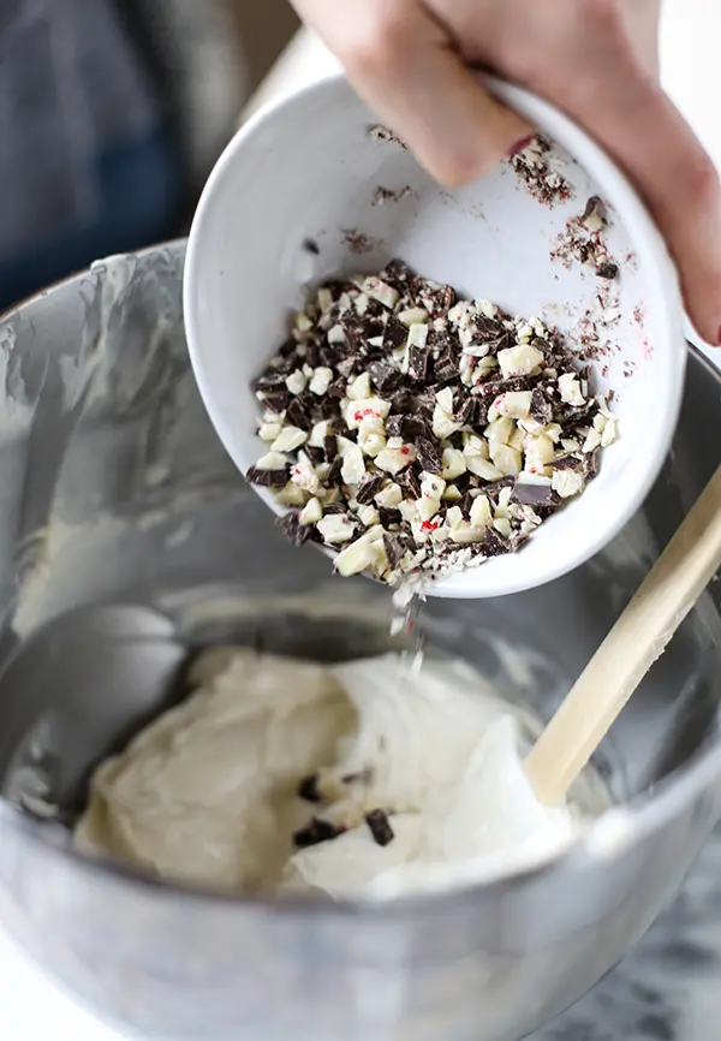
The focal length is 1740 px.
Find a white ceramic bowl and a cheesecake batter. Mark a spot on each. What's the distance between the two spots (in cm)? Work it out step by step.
White ceramic bowl: pixel (441, 243), depth: about 45.0 cm
Cheesecake batter: pixel (328, 781), depth: about 52.0 cm
Difference in the image plane: about 15.3 cm
Depth difference = 52.0 - 45.0 = 7.0 cm
Distance = sqrt(difference in the image plane^2 + depth difference^2) = sqrt(15.3^2 + 7.0^2) = 16.8 cm
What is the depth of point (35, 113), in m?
0.61
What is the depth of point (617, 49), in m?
0.36
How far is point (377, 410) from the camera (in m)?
0.45
